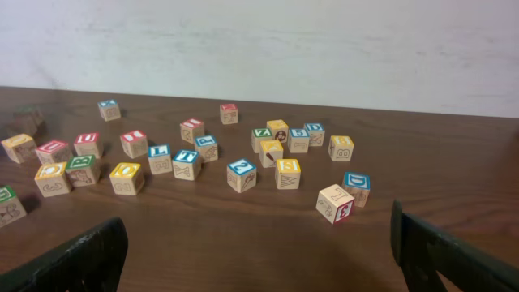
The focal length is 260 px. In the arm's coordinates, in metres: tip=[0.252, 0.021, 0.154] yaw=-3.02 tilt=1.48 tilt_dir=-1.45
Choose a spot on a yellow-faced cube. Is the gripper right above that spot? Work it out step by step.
Yellow-faced cube: at (19, 145)
Where the gripper would land: below the image
Offset right in the image ~ -0.349 m
Offset up in the image ~ 0.260 m
Image right, in the arm's axes = (cos(yaw), sin(yaw)) = (cos(-3.02), sin(-3.02)) = (-0.993, -0.121)
Image up, in the arm's axes = (-sin(yaw), cos(yaw)) = (0.121, -0.993)
Move = offset right * image right + offset up * image up = -0.349 * (-0.993, -0.121) + 0.260 * (0.121, -0.993) = (0.378, -0.216) m
Goal = tip + move = (0.252, 0.021) + (0.378, -0.216) = (0.630, -0.195) m
Distance to move = sqrt(0.378**2 + (-0.216)**2) = 0.435 m
Lined up (within 0.02 m)? 0.435 >= 0.02, so no
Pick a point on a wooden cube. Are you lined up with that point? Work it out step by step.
Wooden cube: at (334, 205)
Where the gripper would land: below the image
Offset right in the image ~ 0.087 m
Offset up in the image ~ 0.164 m
Image right, in the arm's axes = (cos(yaw), sin(yaw)) = (cos(-3.02), sin(-3.02)) = (-0.993, -0.121)
Image up, in the arm's axes = (-sin(yaw), cos(yaw)) = (0.121, -0.993)
Move = offset right * image right + offset up * image up = 0.087 * (-0.993, -0.121) + 0.164 * (0.121, -0.993) = (-0.067, -0.173) m
Goal = tip + move = (0.252, 0.021) + (-0.067, -0.173) = (0.185, -0.152) m
Distance to move = sqrt((-0.067)**2 + (-0.173)**2) = 0.186 m
Lined up (within 0.02 m)? 0.186 >= 0.02, so no
